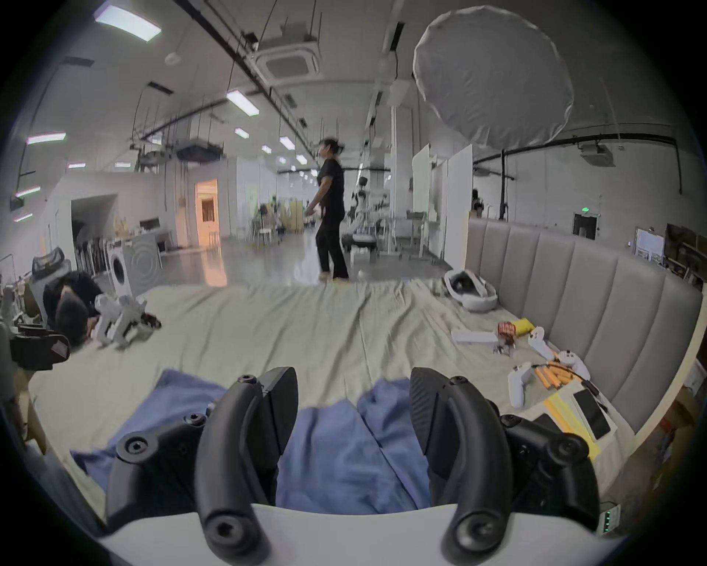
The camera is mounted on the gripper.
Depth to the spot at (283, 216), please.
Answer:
Maybe 6.66m.
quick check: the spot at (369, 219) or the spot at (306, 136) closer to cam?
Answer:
The spot at (369, 219), I think.
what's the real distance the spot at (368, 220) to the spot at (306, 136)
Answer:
The distance is about 4.94m.
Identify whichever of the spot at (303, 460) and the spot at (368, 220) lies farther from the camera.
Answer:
The spot at (368, 220) is the farther one.
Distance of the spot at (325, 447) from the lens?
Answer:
It's about 0.28m away.
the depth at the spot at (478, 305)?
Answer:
0.70m or so.
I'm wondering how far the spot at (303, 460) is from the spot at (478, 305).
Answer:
Close to 0.74m.
